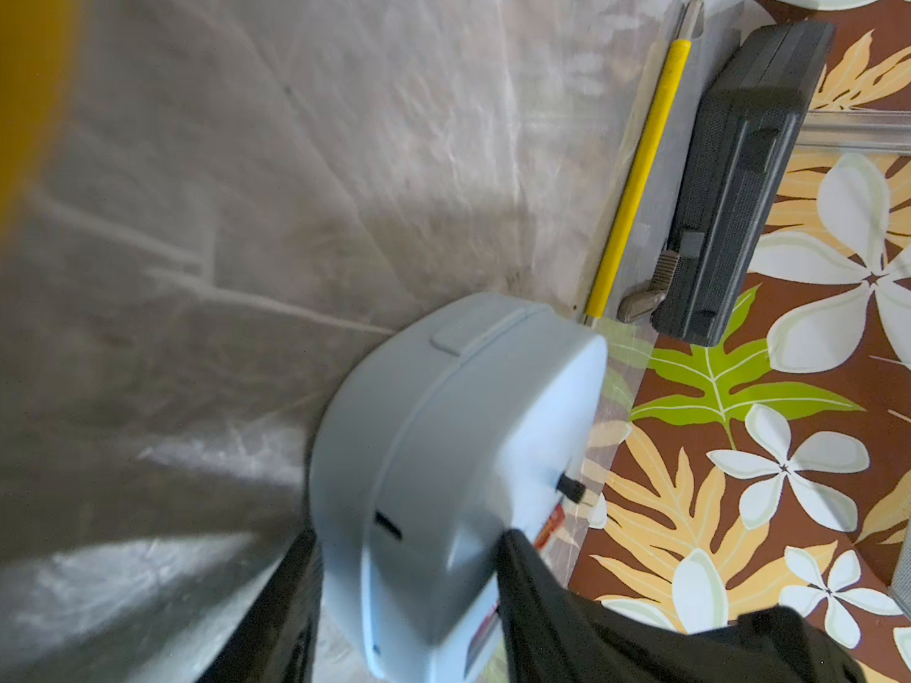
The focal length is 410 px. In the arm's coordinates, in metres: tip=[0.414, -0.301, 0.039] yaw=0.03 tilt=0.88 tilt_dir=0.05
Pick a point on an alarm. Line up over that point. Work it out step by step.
Alarm: pixel (457, 443)
Spot straight below the gripper: (408, 556)
Error right in the image ≈ 0.004 m
Error up in the image ≈ 0.034 m
Image right, in the arm's axes = (cos(yaw), sin(yaw)) = (cos(0.03), sin(0.03)) = (1.000, 0.030)
Image up, in the arm's axes = (-sin(yaw), cos(yaw)) = (-0.030, 1.000)
Move = error right * image right + error up * image up = 0.004 * (1.000, 0.030) + 0.034 * (-0.030, 1.000) = (0.003, 0.034) m
Goal = tip + move = (0.414, -0.301) + (0.003, 0.034) = (0.417, -0.267) m
Distance to move = sqrt(0.003^2 + 0.034^2) = 0.034 m
Already lined up (within 0.02 m)? 0.034 >= 0.02, so no
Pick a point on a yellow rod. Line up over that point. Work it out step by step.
Yellow rod: pixel (642, 152)
Spot straight below the gripper: (408, 556)
Error right in the image ≈ 0.215 m
Error up in the image ≈ 0.067 m
Image right, in the arm's axes = (cos(yaw), sin(yaw)) = (cos(0.03), sin(0.03)) = (1.000, 0.030)
Image up, in the arm's axes = (-sin(yaw), cos(yaw)) = (-0.030, 1.000)
Move = error right * image right + error up * image up = 0.215 * (1.000, 0.030) + 0.067 * (-0.030, 1.000) = (0.213, 0.073) m
Goal = tip + move = (0.414, -0.301) + (0.213, 0.073) = (0.627, -0.228) m
Distance to move = sqrt(0.213^2 + 0.073^2) = 0.225 m
Already lined up (within 0.02 m)? 0.225 >= 0.02, so no
